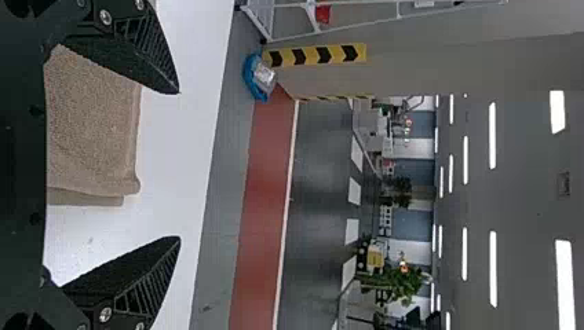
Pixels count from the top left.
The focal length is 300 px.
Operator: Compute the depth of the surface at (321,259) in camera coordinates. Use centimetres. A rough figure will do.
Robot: 450 centimeters
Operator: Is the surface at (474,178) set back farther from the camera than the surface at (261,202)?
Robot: yes
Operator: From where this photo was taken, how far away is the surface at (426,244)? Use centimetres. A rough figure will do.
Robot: 1384 centimeters
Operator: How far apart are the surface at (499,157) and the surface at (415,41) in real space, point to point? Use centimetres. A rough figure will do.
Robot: 437 centimeters
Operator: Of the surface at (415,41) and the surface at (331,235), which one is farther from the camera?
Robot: the surface at (331,235)
